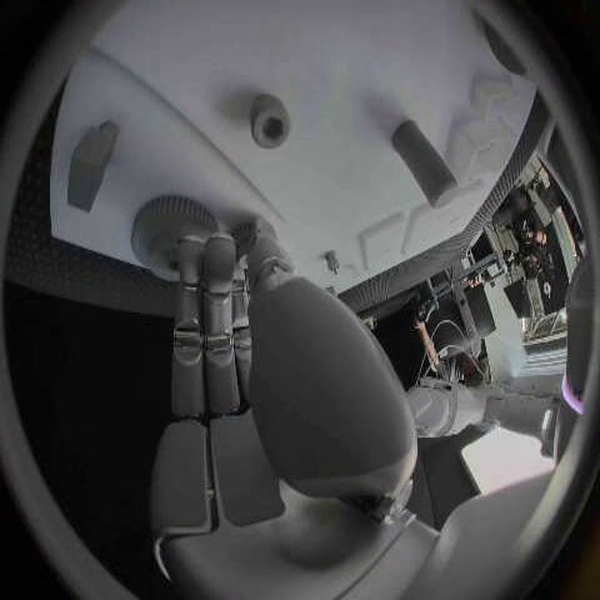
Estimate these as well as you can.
camera proximity the round knurled knob near (x=169, y=225) vs the short cylindrical peg near (x=424, y=161) = The short cylindrical peg.
camera proximity the spot at (x=170, y=243) vs the spot at (x=409, y=200) = The spot at (x=170, y=243).
camera proximity the spot at (x=329, y=153) vs the spot at (x=298, y=218) = The spot at (x=329, y=153).
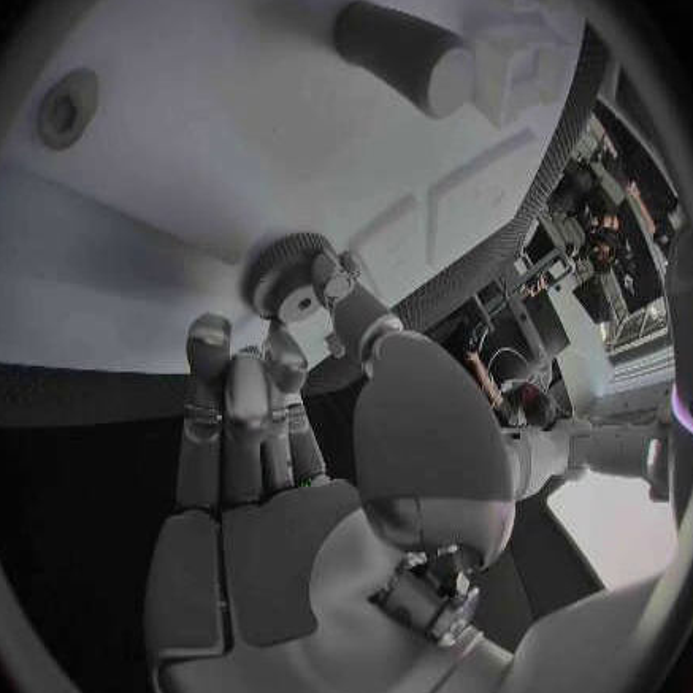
camera proximity the board near (x=194, y=172) vs the spot at (x=397, y=246) = The board near (x=194, y=172).
camera proximity the spot at (x=373, y=227) vs the spot at (x=435, y=132) = The spot at (x=435, y=132).
camera proximity the spot at (x=487, y=306) vs the spot at (x=335, y=189) = The spot at (x=335, y=189).
